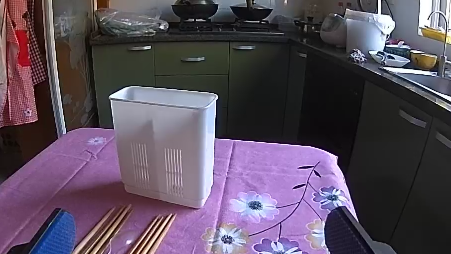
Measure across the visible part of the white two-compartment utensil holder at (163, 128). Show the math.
Physical size ≈ 16.5 cm
Edges: (158, 199), (163, 88)
Size in pixels = √((163 - 158)² + (199 - 88)²) = 111 px
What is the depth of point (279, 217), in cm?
41.9
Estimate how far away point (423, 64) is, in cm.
108.0
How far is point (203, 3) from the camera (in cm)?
192.4
